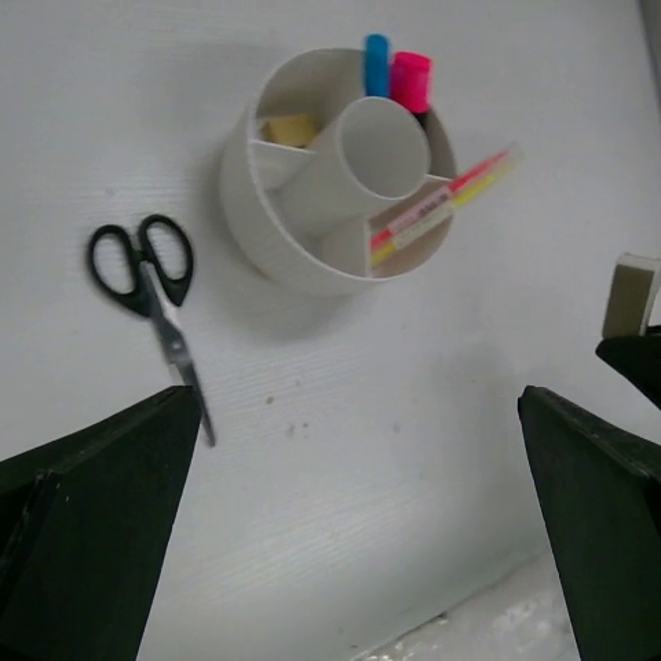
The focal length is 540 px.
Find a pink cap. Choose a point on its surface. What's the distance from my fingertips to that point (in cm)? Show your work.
Where the fingertips would meet: at (358, 397), depth: about 14.9 cm
Pink cap: at (411, 69), depth: about 33.6 cm
Ahead = object depth - fingertip depth = 33.6 - 14.9 = 18.7 cm
Right of the fingertips: about 2.5 cm
Down from the fingertips: about -18.5 cm
Straight-line distance = sqrt(ahead^2 + right^2 + down^2) = sqrt(18.7^2 + 2.5^2 + (-18.5)^2) = 26.4 cm
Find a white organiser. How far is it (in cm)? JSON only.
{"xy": [316, 83], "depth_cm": 34.8}
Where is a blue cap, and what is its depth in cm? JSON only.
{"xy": [378, 47], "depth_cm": 32.4}
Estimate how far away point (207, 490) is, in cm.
35.7
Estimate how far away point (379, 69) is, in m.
0.328
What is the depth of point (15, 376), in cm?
30.9
